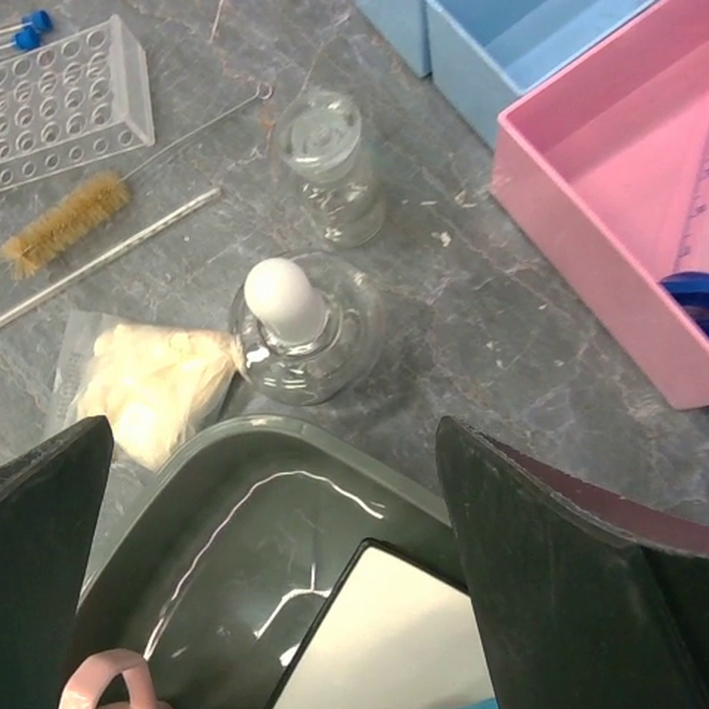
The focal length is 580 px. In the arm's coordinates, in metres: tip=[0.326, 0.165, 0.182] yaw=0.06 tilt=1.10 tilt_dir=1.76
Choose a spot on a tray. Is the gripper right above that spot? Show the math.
Tray: at (244, 535)
Going straight down, the gripper lands at: (336, 455)
Error right in the picture ≈ -0.060 m
Error up in the picture ≈ -0.039 m
Picture right, in the arm's axes = (cos(yaw), sin(yaw)) = (cos(0.06), sin(0.06)) = (0.998, 0.060)
Picture up, in the arm's axes = (-sin(yaw), cos(yaw)) = (-0.060, 0.998)
Move = error right × picture right + error up × picture up = -0.060 × (0.998, 0.060) + (-0.039) × (-0.060, 0.998) = (-0.058, -0.043) m
Target = tip + move = (0.326, 0.165) + (-0.058, -0.043) = (0.268, 0.122) m
Length of the move = √((-0.058)² + (-0.043)²) = 0.072 m
Lined up (within 0.02 m)? 0.072 ≥ 0.02, so no
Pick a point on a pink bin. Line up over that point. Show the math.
Pink bin: at (598, 148)
Going straight down, the gripper lands at: (336, 455)
Error right in the picture ≈ 0.137 m
Error up in the picture ≈ 0.157 m
Picture right, in the arm's axes = (cos(yaw), sin(yaw)) = (cos(0.06), sin(0.06)) = (0.998, 0.060)
Picture up, in the arm's axes = (-sin(yaw), cos(yaw)) = (-0.060, 0.998)
Move = error right × picture right + error up × picture up = 0.137 × (0.998, 0.060) + 0.157 × (-0.060, 0.998) = (0.127, 0.165) m
Target = tip + move = (0.326, 0.165) + (0.127, 0.165) = (0.453, 0.330) m
Length of the move = √(0.127² + 0.165²) = 0.208 m
Already lined up (within 0.02 m)? 0.208 ≥ 0.02, so no
